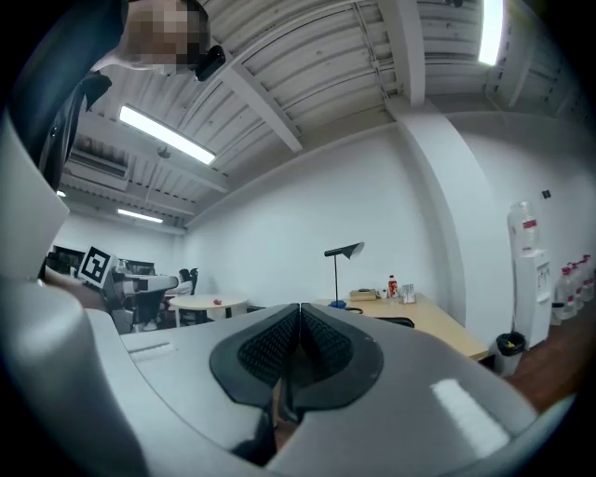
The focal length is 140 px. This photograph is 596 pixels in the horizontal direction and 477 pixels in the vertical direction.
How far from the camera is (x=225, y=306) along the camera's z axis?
51.32 inches

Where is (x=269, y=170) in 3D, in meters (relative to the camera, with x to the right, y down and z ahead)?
(-0.498, -1.046, 2.148)

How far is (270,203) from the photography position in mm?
2115

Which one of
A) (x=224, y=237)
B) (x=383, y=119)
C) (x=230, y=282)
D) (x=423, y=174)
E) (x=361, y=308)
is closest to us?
(x=361, y=308)

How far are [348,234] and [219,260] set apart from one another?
99.30 inches

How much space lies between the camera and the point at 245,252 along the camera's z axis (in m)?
2.235

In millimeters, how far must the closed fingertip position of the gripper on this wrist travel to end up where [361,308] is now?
1062

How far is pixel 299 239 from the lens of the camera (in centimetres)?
176.1

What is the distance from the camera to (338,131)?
163.2cm

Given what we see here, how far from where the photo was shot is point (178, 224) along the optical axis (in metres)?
4.240

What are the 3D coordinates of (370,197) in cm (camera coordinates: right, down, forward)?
(75.6, -40.2, 140.3)

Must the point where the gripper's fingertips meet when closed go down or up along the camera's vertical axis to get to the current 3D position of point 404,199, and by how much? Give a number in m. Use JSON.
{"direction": "up", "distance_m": 0.402}

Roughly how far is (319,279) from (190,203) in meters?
4.174

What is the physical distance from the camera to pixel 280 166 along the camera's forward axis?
205.0cm

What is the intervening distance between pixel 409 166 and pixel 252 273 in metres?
2.503

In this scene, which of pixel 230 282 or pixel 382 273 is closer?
pixel 382 273

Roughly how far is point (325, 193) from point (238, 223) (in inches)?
65.14

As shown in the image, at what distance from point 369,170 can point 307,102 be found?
1.181 m

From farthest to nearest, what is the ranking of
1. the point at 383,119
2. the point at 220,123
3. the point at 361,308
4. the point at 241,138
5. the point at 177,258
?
the point at 177,258 → the point at 241,138 → the point at 220,123 → the point at 383,119 → the point at 361,308

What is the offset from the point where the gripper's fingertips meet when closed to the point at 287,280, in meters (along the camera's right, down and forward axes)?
(-0.159, 0.549, 1.646)

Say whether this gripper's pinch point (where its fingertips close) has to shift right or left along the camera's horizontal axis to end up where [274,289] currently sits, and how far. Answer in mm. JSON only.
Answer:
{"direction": "left", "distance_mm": 347}

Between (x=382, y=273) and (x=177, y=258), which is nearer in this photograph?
(x=382, y=273)

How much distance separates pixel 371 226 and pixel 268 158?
6.430 feet

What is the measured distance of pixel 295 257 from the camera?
174.5 centimetres

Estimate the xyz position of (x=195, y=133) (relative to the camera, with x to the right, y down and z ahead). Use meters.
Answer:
(-1.596, -1.528, 1.565)

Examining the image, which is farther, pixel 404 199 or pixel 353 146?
pixel 353 146

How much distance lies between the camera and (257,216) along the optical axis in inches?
87.33
